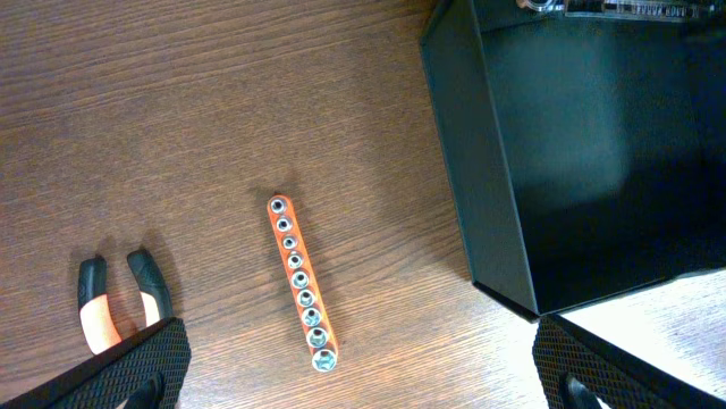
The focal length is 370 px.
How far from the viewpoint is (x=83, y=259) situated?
0.248 metres

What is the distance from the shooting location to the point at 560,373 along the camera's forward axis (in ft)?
0.277

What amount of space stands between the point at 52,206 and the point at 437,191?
0.264 metres

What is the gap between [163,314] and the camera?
0.242 m

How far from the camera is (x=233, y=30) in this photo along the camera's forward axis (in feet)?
0.827

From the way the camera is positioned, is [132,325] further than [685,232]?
No

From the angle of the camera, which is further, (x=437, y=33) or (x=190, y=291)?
(x=190, y=291)

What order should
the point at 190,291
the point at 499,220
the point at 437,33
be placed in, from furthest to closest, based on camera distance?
the point at 190,291 → the point at 437,33 → the point at 499,220

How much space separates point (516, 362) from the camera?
0.276 metres

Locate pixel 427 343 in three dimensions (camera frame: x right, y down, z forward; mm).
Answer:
(46, 102, 270)

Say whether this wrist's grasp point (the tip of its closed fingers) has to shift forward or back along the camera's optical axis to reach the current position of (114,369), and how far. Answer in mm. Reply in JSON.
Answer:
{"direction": "back", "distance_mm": 27}

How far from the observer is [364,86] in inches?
10.27

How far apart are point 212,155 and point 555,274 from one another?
24.8 centimetres

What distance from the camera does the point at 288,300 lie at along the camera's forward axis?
0.854 feet

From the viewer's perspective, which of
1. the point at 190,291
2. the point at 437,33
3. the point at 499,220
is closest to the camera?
the point at 499,220

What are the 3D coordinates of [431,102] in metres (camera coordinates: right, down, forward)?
(0.048, -0.073, 0.264)

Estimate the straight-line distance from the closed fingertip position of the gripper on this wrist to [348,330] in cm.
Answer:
17.9

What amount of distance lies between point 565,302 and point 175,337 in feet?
0.622

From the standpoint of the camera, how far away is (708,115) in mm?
272

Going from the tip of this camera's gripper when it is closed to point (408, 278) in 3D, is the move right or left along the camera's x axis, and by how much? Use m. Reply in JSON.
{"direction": "right", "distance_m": 0.033}

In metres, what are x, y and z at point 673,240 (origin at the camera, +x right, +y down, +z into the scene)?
(0.219, 0.025, 0.259)

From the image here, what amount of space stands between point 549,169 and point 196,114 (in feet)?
0.840

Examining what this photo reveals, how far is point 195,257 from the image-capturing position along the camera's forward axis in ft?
0.834

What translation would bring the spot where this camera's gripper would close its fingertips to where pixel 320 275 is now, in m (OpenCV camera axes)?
(-0.030, 0.016, 0.167)

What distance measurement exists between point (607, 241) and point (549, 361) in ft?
0.771

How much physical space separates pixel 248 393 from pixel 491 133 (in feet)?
0.776

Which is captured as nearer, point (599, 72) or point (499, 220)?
point (499, 220)
